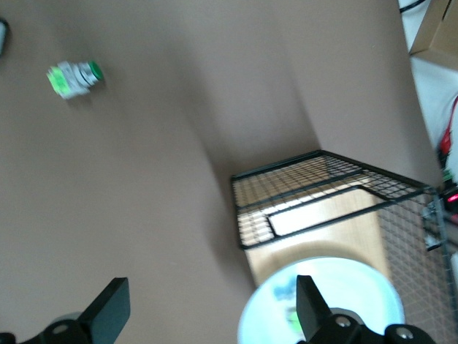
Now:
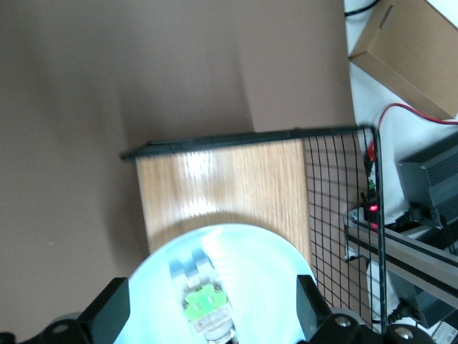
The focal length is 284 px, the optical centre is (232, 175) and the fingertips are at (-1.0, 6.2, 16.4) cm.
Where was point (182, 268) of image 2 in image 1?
[284, 293]
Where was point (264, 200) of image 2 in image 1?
[341, 231]
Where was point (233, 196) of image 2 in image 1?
[314, 232]
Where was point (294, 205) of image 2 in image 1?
[368, 230]
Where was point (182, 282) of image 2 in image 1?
[284, 304]
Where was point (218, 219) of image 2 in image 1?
[305, 251]
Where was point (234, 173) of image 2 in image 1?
[313, 214]
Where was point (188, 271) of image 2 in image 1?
[288, 294]
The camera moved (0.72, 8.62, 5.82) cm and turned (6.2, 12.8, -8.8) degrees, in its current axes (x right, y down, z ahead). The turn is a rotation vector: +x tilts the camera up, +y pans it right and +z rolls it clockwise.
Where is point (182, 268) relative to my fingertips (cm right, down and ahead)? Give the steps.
In image 1: (284, 293)
Lens distortion: small
Corrected for the turn = (284, 293) rotated by (-6.2, -12.8, 8.8) degrees = (199, 332)
Disparity in y = 332 - 268 = 64 px
Pixels from centre = 332 - 175 = 157 px
Depth = (focal length × move down - pixels from centre × move ahead) / disparity = (284 × 8.62 - 157 × 5.82) / 64 = (2448.08 - 913.74) / 64 = 1534.34 / 64 = 24.0 cm
Right of the camera = (x - centre x) × depth / focal length = (182 - 232) × 24.0 / 284 = -4.2 cm
Down from the camera = (y - centre y) × depth / focal length = (268 - 175) × 24.0 / 284 = 7.9 cm
Offset = (right, down, depth) - fingertips = (-4.2, 7.9, 24.0) - (-1.0, 6.2, 16.4) = (-3.2, 1.7, 7.6) cm
Is that point where the fingertips would close? no
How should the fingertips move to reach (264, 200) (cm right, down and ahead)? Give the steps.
In image 1: (341, 231)
Lens distortion: small
Corrected for the turn = (341, 231) rotated by (-6.2, -12.8, 8.8) degrees = (263, 271)
Disparity in y = 271 - 200 = 71 px
Pixels from centre = 271 - 175 = 96 px
Depth = (focal length × move down - pixels from centre × move ahead) / disparity = (284 × 8.62 - 96 × 5.82) / 71 = (2448.08 - 558.72) / 71 = 1889.36 / 71 = 26.6 cm
Right of the camera = (x - centre x) × depth / focal length = (264 - 232) × 26.6 / 284 = 3.0 cm
Down from the camera = (y - centre y) × depth / focal length = (200 - 175) × 26.6 / 284 = 2.3 cm
Offset = (right, down, depth) - fingertips = (3.0, 2.3, 26.6) - (-1.0, 6.2, 16.4) = (4.0, -3.9, 10.2) cm
Is that point where the fingertips would close? no
